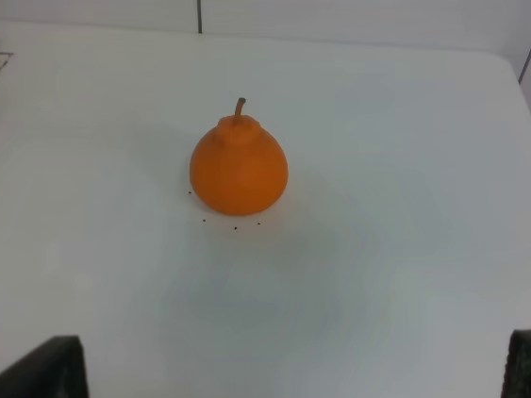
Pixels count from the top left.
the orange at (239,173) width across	78mm
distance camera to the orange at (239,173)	429mm
